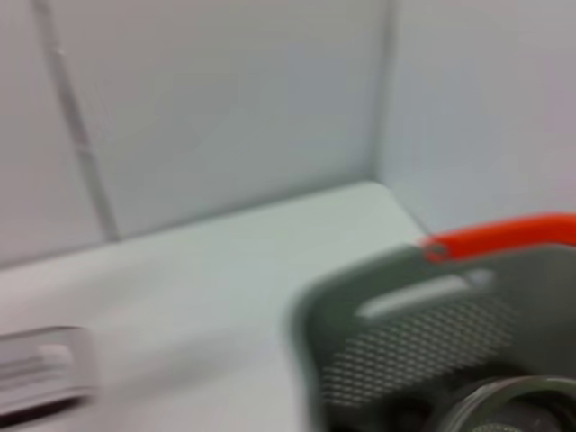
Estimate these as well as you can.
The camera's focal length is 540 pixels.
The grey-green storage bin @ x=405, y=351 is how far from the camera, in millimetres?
about 466 millimetres
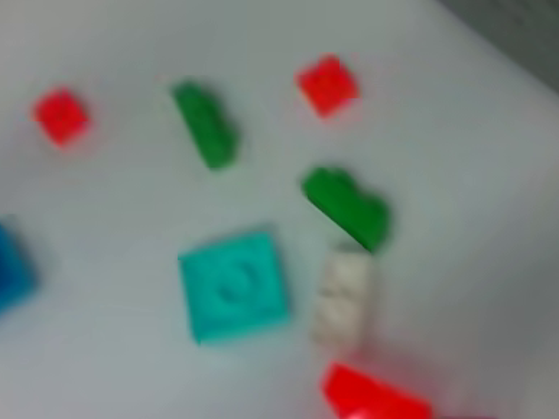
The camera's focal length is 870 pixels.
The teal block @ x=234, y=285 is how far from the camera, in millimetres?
about 288 millimetres
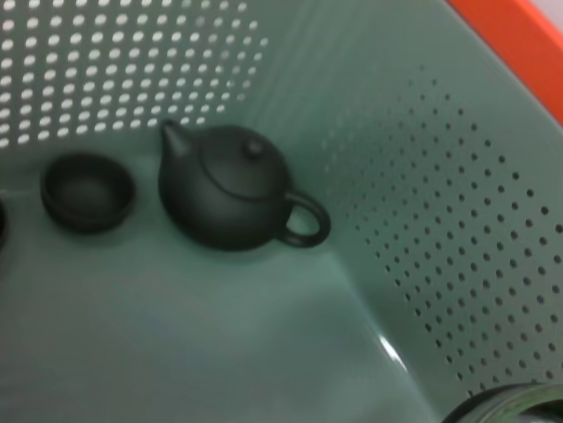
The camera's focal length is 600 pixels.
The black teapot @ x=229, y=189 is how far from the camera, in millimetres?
about 325 millimetres
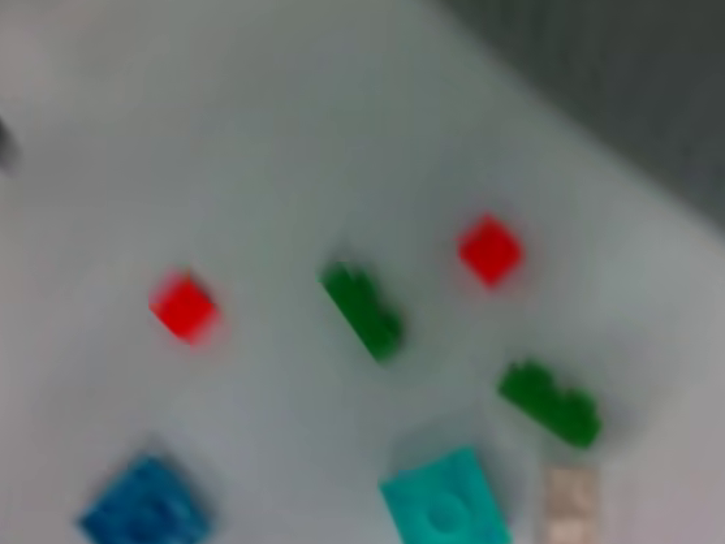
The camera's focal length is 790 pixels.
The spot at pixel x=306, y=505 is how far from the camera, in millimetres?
about 259 millimetres
